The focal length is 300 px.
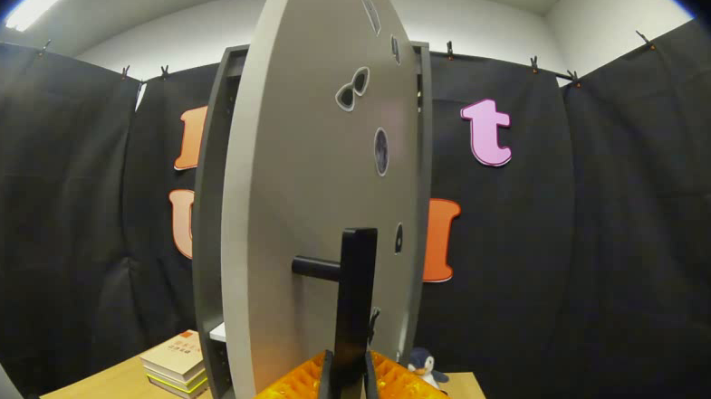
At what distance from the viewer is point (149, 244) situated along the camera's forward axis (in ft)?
3.086

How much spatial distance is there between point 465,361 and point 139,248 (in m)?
1.297

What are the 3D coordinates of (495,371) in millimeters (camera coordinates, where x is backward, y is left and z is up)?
(-762, -491, -651)

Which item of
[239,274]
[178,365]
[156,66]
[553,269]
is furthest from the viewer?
[156,66]

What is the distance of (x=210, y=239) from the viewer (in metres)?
0.464

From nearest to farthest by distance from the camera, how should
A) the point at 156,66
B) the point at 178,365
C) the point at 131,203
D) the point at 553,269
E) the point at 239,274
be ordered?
1. the point at 239,274
2. the point at 178,365
3. the point at 553,269
4. the point at 131,203
5. the point at 156,66

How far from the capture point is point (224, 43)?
110.3cm

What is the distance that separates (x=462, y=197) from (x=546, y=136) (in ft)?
1.330

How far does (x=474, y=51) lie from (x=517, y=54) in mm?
189

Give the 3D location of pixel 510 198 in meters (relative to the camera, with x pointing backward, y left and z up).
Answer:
(-0.834, -0.479, 0.015)

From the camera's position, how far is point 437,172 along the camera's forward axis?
877 mm

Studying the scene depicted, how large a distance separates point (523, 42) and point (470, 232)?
965 millimetres

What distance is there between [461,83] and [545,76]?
36.0cm

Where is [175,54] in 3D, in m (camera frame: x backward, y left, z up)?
(-1.141, 0.902, 0.895)

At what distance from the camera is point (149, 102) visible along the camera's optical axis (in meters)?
1.045

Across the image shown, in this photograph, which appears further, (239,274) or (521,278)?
(521,278)

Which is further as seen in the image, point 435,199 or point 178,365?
point 435,199

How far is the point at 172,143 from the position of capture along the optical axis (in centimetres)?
98.5

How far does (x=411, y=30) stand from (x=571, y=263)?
1142 mm

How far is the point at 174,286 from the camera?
0.912 meters

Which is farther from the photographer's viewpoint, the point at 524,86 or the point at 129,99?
the point at 129,99

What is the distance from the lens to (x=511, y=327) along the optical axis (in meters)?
0.776

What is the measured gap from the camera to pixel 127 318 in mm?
825
